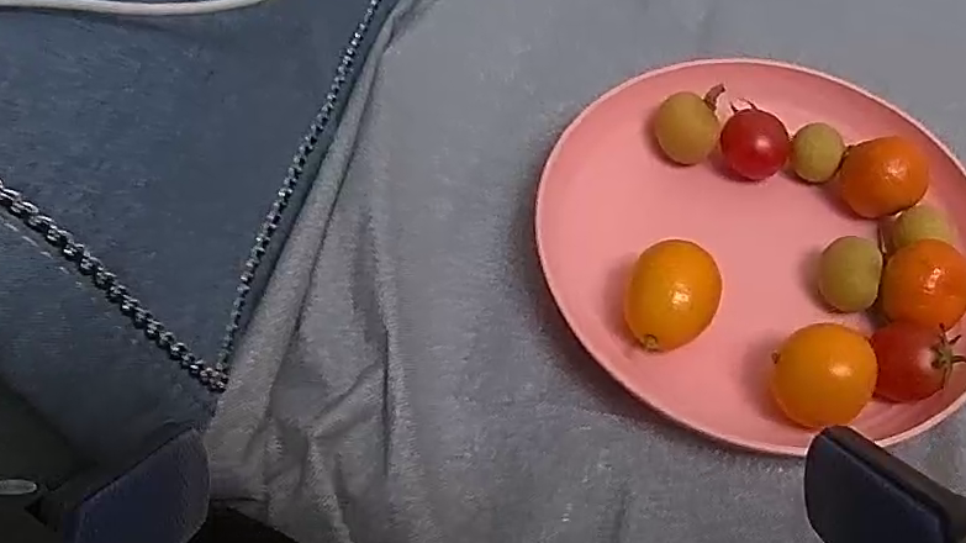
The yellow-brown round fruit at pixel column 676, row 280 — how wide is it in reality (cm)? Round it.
Probably around 3cm.
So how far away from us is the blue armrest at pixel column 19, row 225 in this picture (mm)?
Depth: 212mm.
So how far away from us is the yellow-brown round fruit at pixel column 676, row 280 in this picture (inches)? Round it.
That's 13in.
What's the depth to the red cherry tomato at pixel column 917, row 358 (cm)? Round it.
The red cherry tomato at pixel column 917, row 358 sits about 31cm away.
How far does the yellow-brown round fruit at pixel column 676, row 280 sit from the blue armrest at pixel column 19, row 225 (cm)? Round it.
Approximately 22cm.
